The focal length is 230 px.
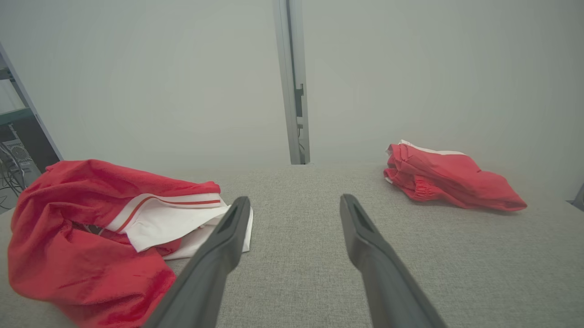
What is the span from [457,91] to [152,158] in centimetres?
103.1

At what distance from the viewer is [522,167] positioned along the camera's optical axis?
2.267 ft

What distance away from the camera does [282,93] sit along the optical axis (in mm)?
685

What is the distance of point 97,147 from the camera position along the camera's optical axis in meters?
0.855

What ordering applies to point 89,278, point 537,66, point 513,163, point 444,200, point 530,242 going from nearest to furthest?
1. point 89,278
2. point 530,242
3. point 444,200
4. point 537,66
5. point 513,163

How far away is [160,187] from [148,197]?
0.101 ft

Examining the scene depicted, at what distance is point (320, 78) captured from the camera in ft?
2.147

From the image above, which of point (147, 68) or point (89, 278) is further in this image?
point (147, 68)

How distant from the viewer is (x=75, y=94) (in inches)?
29.88

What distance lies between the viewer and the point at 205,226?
293mm

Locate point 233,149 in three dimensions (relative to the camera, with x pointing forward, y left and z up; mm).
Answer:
(791, 204, 113)

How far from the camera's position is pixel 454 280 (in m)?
0.202

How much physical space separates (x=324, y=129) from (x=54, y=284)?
26.68 inches

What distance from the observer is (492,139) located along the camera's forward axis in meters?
0.666

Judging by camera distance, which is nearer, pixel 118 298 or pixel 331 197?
pixel 118 298

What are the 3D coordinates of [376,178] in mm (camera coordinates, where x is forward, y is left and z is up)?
(386, -146, 6)

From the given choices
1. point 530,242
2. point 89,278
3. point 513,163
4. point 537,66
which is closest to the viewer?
point 89,278

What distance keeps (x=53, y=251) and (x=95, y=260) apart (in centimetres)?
3.0

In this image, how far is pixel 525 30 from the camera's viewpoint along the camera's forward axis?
0.532 metres

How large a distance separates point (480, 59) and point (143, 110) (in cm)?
102.9

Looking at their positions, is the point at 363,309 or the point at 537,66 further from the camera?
the point at 537,66

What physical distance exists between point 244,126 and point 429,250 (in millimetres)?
647

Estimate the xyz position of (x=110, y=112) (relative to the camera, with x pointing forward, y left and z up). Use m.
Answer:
(0.778, 0.637, 0.244)
